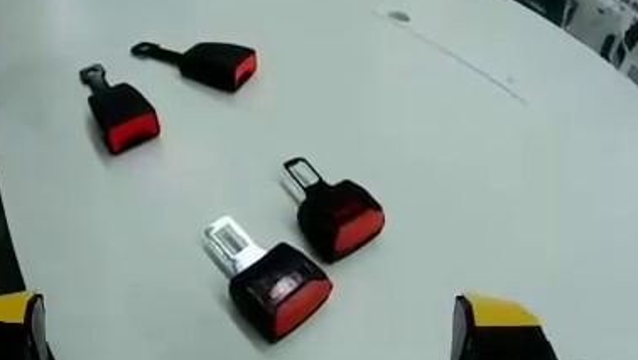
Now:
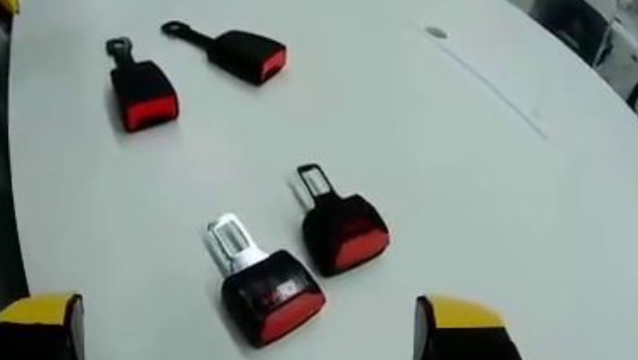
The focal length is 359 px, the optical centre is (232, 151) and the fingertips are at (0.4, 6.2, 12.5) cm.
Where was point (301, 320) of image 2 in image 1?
[312, 308]
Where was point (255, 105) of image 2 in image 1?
[232, 111]
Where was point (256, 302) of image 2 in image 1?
[265, 298]
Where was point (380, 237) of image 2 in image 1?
[375, 216]
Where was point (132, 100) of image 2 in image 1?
[112, 123]
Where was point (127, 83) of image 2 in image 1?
[105, 107]
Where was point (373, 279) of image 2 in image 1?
[375, 258]
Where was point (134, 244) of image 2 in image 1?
[134, 260]
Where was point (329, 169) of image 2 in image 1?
[315, 160]
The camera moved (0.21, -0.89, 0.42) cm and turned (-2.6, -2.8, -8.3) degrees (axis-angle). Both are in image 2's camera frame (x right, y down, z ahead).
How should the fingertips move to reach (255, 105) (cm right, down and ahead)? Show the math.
Match in image 1: (232, 111)
Lens distortion: small
Without the rotation = (232, 111) rotated by (2.6, 2.8, 8.3) degrees = (257, 96)
Shift in y = 96 - 105 = -9 px, too small to triangulate
Depth by eye ~ 34.8 cm
Right of the camera = (x - centre x) * depth / focal length = (255 - 232) * 34.8 / 359 = 2.2 cm
Down from the camera = (y - centre y) * depth / focal length = (105 - 151) * 34.8 / 359 = -4.5 cm
Offset = (right, down, depth) - fingertips = (2.2, -4.5, 34.8) - (0.4, 6.2, 12.5) = (1.8, -10.7, 22.3) cm
Between the fingers? no
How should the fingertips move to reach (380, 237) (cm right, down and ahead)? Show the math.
Match in image 1: (375, 216)
Lens distortion: too large to triangulate
Depth by eye ~ 23.1 cm
Right of the camera ~ 10.3 cm
Down from the camera ~ 6.0 cm
Offset = (right, down, depth) - fingertips = (10.3, 6.0, 23.1) - (0.4, 6.2, 12.5) = (9.9, -0.2, 10.6) cm
Between the fingers? no
